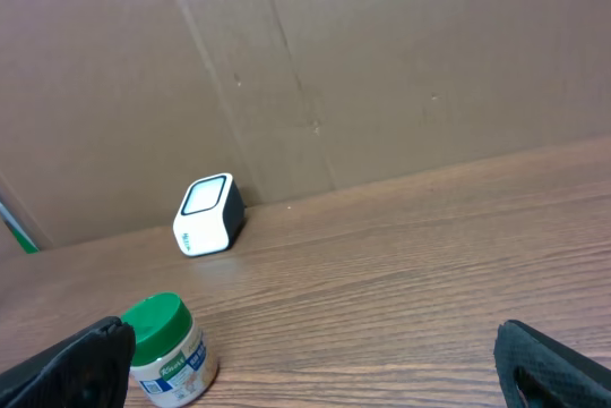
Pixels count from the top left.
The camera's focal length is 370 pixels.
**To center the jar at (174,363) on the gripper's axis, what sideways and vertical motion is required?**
Left by 0.124 metres, down by 0.179 metres.

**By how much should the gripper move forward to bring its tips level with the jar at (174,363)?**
Approx. 0.150 metres.

